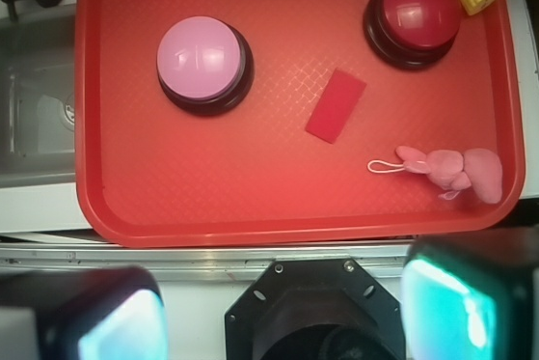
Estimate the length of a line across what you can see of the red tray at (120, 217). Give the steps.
True size ≈ 41.4 cm
Opposite edges: (75, 92), (517, 92)
Apparent size = 517 − 75 = 442 px
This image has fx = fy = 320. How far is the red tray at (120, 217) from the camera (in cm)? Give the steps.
Distance from the camera = focal length × true size / apparent size = 320 × 41.4 / 442 = 30.0 cm
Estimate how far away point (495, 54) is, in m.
0.296
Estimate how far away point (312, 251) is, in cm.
28.6
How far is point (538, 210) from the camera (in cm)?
30.2
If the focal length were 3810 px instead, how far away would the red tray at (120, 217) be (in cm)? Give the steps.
Distance from the camera = focal length × true size / apparent size = 3810 × 41.4 / 442 = 356.9 cm
